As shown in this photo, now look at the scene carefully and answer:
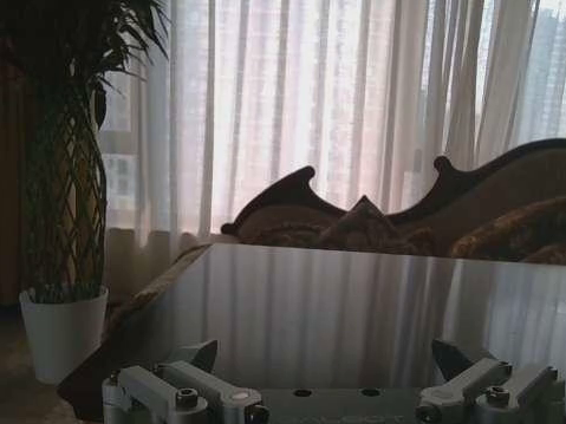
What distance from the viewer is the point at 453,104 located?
2.439 meters

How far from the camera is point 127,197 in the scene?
2.580 meters

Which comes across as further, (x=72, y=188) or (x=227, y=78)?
(x=227, y=78)

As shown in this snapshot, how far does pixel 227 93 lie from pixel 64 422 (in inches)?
65.89

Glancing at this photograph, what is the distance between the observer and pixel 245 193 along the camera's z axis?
2.529 m

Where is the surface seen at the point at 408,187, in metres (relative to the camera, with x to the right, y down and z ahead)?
(0.676, -0.134, 2.502)

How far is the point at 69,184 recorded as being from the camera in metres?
1.853

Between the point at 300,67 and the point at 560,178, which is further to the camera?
the point at 300,67

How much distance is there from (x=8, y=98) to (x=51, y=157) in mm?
827

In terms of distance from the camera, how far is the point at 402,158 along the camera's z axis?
2478mm

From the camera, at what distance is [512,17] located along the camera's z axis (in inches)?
94.26

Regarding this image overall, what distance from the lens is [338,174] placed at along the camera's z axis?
2500mm

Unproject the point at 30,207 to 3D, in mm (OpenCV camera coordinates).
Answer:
(-943, -16, 1770)

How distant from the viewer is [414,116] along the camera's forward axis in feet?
8.060

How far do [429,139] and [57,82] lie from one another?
1.743 metres

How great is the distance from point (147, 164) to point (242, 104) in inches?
23.76

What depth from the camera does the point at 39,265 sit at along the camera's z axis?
177.9 cm

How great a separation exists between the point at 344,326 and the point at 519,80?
8.155 feet

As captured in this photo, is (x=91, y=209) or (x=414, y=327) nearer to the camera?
(x=414, y=327)

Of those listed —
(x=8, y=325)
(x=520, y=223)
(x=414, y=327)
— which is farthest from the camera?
(x=8, y=325)

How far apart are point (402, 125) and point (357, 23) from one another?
1.854 ft

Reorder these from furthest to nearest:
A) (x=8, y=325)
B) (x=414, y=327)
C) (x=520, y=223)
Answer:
(x=8, y=325) → (x=520, y=223) → (x=414, y=327)

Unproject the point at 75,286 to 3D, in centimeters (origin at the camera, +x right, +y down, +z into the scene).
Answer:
(-83.6, 30.0, 188.4)
